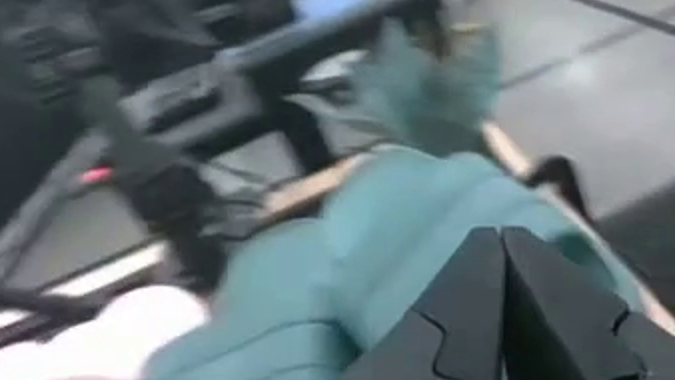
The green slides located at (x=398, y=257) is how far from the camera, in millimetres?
Approximately 272 millimetres

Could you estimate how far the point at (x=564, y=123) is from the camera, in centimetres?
Approximately 252.6 centimetres

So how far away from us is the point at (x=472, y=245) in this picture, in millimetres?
Approximately 96 millimetres

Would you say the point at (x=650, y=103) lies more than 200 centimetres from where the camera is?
Yes

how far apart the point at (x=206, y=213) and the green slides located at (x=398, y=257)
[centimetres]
Approximately 58.2 centimetres

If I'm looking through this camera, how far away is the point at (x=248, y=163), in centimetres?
Approximately 121.9 centimetres

